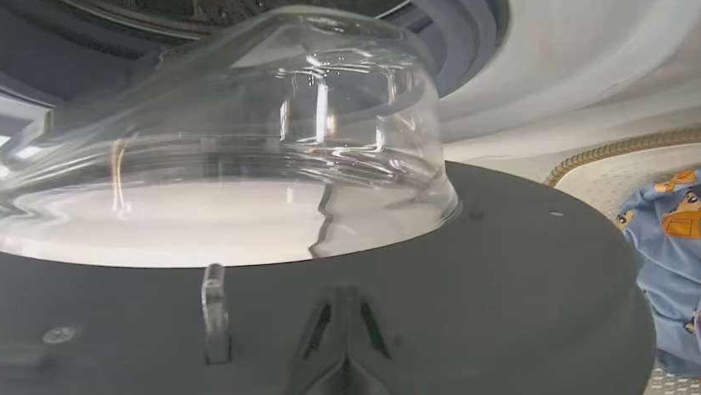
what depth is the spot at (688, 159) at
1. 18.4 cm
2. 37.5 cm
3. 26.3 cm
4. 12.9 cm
2. 37.5 cm
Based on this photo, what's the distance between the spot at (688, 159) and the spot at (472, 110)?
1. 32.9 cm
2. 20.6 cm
2. 20.6 cm
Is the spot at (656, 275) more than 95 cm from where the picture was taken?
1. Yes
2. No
2. No
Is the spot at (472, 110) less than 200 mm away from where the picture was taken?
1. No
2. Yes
1. No
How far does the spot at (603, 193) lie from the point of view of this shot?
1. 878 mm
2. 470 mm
2. 470 mm
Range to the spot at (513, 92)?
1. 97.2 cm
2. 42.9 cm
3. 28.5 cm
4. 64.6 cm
3. 28.5 cm
